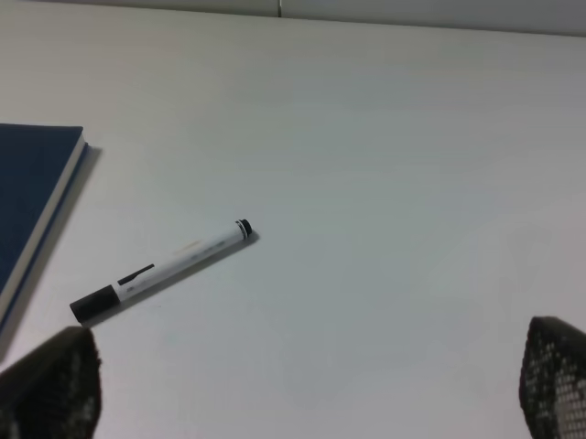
<question>To keep clear of the navy notebook, which way should the gripper head, left or right, from the camera's view?</question>
<answer>Right</answer>
<question>Which half of the photo, right or left, would you crop off to keep the navy notebook?</question>
<answer>Right</answer>
